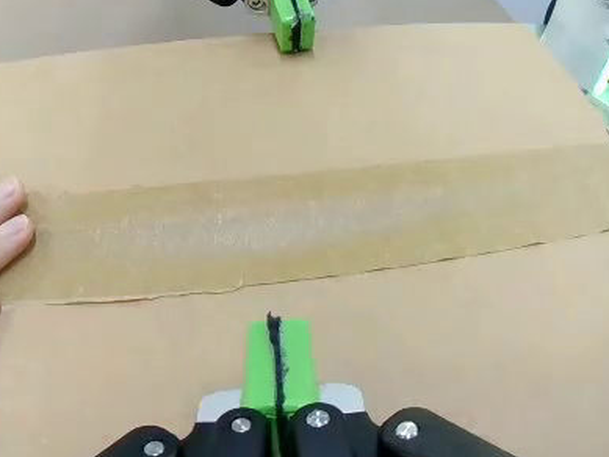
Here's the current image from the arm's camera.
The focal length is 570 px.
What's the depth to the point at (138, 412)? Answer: 14.1 cm.
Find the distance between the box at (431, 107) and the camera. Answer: 24.8 cm.
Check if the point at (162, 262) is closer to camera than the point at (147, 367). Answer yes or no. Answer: No.
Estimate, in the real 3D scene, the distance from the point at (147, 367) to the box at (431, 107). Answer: 16.8 cm.
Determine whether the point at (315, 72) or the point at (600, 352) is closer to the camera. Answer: The point at (600, 352).
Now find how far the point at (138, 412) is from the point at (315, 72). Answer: 17.7 cm.
